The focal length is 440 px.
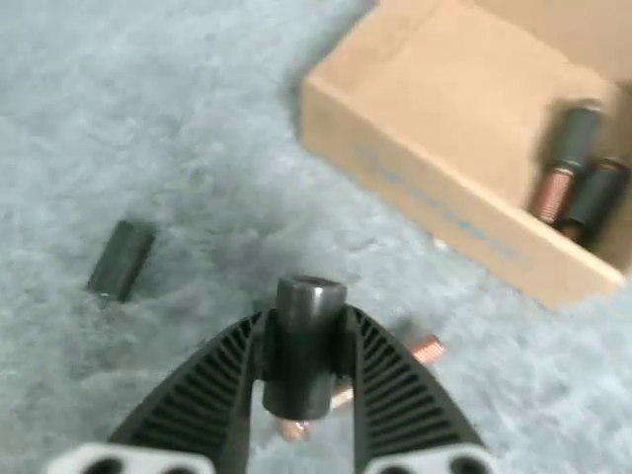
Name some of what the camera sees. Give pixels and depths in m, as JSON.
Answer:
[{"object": "loose bolt", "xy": [425, 348], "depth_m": 0.188}, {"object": "cardboard box", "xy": [425, 197], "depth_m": 0.200}, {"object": "upright sleeve", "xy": [298, 350], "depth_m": 0.122}, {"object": "tabletop", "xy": [149, 118], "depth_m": 0.237}]

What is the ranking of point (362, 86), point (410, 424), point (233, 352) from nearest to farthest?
point (410, 424) → point (233, 352) → point (362, 86)

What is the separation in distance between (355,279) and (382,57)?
13.2 cm

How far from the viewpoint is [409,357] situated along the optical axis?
10.3 cm

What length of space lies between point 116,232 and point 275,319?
0.11 metres

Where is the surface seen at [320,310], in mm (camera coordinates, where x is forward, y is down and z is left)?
(122, 20, 2)

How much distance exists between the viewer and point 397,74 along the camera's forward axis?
10.05 inches

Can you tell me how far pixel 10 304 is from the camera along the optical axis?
0.20 metres

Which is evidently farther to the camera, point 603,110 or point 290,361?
point 603,110

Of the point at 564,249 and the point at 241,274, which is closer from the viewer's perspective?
the point at 564,249

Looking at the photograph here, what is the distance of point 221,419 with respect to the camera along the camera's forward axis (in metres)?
0.09

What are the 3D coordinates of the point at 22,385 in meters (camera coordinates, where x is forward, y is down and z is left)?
(0.188, 0.063, 0.129)

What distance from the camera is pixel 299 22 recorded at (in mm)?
267

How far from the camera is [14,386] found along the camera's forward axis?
18.8cm

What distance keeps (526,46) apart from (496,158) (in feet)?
0.27

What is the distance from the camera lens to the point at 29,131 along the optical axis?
230mm

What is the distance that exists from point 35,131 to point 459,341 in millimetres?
237

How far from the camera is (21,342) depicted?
0.637ft
